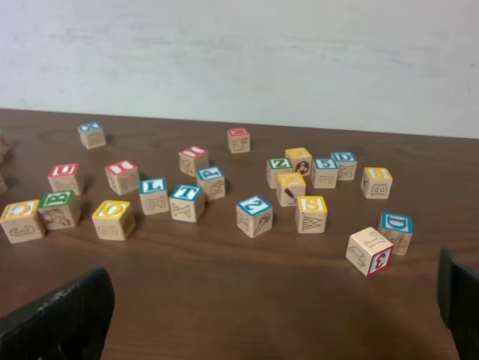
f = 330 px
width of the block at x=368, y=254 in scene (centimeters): 4.5
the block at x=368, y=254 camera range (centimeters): 29.3
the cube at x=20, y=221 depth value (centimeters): 32.1
